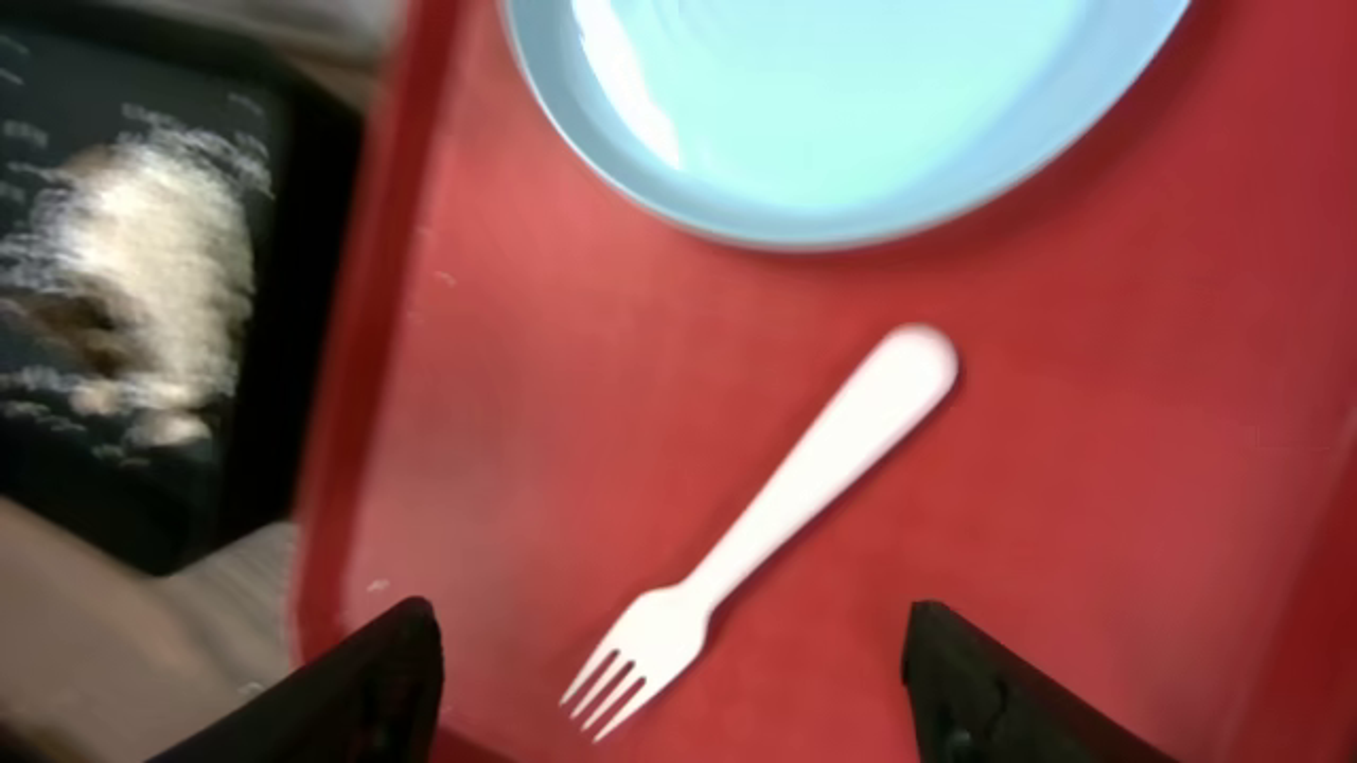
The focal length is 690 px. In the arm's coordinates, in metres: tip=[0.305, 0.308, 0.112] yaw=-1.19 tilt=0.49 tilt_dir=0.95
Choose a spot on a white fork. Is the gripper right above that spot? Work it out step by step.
White fork: pixel (785, 509)
Going straight down, the gripper lands at: (778, 490)
Gap right in the picture ≈ 0.002 m
Gap up in the picture ≈ -0.005 m
Picture right, in the arm's axes = (cos(yaw), sin(yaw)) = (cos(-1.19), sin(-1.19)) = (0.372, -0.928)
Picture up, in the arm's axes = (-sin(yaw), cos(yaw)) = (0.928, 0.372)
Move = gap right × picture right + gap up × picture up = 0.002 × (0.372, -0.928) + (-0.005) × (0.928, 0.372) = (-0.004, -0.004) m
Goal = tip + move = (0.305, 0.308) + (-0.004, -0.004) = (0.301, 0.304) m
Length of the move = √((-0.004)² + (-0.004)²) = 0.006 m
Lined up (within 0.02 m)? 0.006 < 0.02, so yes
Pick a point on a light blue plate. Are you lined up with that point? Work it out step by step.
Light blue plate: pixel (851, 107)
Going straight down, the gripper lands at: (778, 490)
Gap right in the picture ≈ 0.020 m
Gap up in the picture ≈ 0.111 m
Picture right, in the arm's axes = (cos(yaw), sin(yaw)) = (cos(-1.19), sin(-1.19)) = (0.372, -0.928)
Picture up, in the arm's axes = (-sin(yaw), cos(yaw)) = (0.928, 0.372)
Move = gap right × picture right + gap up × picture up = 0.020 × (0.372, -0.928) + 0.111 × (0.928, 0.372) = (0.110, 0.023) m
Goal = tip + move = (0.305, 0.308) + (0.110, 0.023) = (0.415, 0.331) m
Length of the move = √(0.110² + 0.023²) = 0.112 m
Lined up (within 0.02 m)? 0.112 ≥ 0.02, so no
